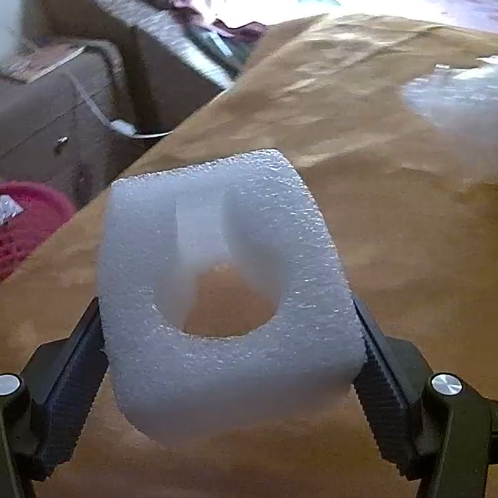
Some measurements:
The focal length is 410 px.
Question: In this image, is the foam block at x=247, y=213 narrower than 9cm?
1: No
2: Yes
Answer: 2: Yes

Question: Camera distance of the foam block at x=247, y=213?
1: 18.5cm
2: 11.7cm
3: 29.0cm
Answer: 2: 11.7cm

